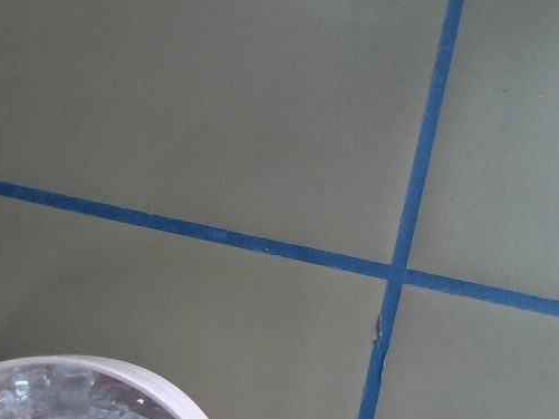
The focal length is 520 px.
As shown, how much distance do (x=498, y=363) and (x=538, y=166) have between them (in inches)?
5.14

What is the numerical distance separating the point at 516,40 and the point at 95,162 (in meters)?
0.296

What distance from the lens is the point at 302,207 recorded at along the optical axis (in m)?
0.347

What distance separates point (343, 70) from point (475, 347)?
20.2 cm

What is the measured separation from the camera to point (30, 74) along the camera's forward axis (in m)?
0.372

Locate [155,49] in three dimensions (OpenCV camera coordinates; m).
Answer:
(-0.087, -0.112, 0.363)

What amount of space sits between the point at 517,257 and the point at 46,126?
0.334 meters

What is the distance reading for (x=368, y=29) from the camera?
1.141 feet

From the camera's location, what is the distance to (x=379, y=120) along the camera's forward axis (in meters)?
0.344

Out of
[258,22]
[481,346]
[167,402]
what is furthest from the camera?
[258,22]

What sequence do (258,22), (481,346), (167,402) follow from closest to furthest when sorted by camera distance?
(167,402), (481,346), (258,22)

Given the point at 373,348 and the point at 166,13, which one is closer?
the point at 373,348

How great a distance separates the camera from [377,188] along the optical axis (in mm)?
342

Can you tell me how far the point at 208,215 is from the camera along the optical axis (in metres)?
0.353

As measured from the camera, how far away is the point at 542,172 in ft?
1.089

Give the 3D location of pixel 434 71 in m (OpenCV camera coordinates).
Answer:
(0.103, -0.092, 0.342)

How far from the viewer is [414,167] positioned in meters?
0.340

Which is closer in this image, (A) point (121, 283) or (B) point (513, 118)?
(B) point (513, 118)

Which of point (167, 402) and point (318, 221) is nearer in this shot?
point (167, 402)

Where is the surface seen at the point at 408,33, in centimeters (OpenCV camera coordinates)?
(8.7, -11.8, 34.5)

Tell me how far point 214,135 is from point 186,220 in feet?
0.201

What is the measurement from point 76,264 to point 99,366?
123 millimetres

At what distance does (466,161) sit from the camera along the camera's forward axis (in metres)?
0.337
